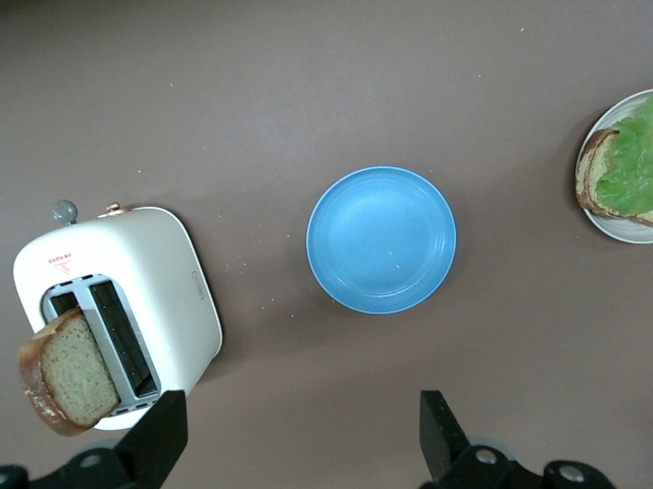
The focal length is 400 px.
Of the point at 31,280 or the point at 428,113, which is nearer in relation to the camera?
the point at 31,280

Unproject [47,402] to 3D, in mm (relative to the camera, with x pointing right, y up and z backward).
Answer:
(-242, -132, -336)

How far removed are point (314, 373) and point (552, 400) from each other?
1.201ft

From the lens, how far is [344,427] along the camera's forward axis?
0.604m

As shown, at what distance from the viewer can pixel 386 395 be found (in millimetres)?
595

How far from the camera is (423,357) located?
0.583 m

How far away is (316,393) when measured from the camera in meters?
0.593

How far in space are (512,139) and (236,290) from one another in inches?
16.96

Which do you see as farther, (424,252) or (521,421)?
(521,421)

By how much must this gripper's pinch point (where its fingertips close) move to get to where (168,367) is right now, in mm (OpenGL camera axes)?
(-156, -61, -243)

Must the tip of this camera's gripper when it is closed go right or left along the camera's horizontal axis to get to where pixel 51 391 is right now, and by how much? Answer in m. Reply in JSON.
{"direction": "left", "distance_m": 0.231}

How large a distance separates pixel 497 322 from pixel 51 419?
54.1cm

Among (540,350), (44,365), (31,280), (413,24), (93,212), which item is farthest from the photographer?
(540,350)

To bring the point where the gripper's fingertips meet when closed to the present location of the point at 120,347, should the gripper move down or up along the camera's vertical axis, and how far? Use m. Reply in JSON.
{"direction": "down", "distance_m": 0.044}

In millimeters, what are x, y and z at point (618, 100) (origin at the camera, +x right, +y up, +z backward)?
(380, 196, -515)

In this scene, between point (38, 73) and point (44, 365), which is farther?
point (38, 73)

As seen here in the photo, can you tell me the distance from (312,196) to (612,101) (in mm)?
415

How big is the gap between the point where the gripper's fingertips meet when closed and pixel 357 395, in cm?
46.1

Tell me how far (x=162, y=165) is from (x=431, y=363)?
47.1cm

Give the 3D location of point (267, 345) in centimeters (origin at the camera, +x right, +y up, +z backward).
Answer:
(-9.0, -14.2, -57.7)

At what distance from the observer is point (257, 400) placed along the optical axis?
1.948 feet

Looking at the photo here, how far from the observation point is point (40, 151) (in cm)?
51.9

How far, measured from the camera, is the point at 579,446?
61.4cm

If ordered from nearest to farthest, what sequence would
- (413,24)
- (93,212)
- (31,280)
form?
(31,280) → (413,24) → (93,212)

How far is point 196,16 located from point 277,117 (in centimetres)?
15.6

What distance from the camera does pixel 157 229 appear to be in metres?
0.461

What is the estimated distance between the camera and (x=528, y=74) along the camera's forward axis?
20.04 inches
